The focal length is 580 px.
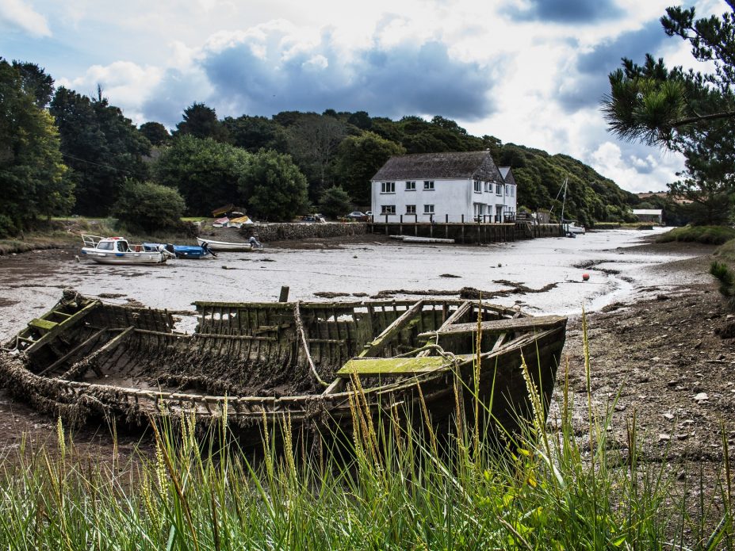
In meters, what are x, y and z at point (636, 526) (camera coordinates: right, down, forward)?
(1.04, 0.97, 2.24)

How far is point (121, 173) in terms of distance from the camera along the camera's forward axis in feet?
209

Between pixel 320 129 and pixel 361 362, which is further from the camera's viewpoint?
pixel 320 129

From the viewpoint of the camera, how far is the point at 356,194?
75.6 metres

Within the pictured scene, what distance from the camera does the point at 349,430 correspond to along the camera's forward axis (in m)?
6.18

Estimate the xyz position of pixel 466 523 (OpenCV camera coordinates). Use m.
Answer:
(0.44, 1.10, 2.58)

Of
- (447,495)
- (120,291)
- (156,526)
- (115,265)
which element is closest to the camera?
(156,526)

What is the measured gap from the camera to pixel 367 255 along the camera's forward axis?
135 feet

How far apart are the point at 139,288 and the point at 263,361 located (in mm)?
15312

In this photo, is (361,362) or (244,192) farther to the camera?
(244,192)

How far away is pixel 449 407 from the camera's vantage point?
5.83 metres

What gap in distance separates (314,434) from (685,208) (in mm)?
45566

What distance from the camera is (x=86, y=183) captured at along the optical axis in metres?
61.9

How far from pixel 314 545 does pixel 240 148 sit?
7114 cm

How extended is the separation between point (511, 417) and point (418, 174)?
60660mm

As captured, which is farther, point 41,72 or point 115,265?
point 41,72

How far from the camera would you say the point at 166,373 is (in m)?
10.2

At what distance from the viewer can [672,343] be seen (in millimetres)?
10316

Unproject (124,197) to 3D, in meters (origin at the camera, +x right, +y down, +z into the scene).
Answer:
(-20.02, -6.48, 47.80)

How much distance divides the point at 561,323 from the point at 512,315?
1.79 meters

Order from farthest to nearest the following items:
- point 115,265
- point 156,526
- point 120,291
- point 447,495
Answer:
point 115,265, point 120,291, point 447,495, point 156,526

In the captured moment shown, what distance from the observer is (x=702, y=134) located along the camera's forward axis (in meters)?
9.14

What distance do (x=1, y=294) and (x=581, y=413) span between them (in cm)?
2076
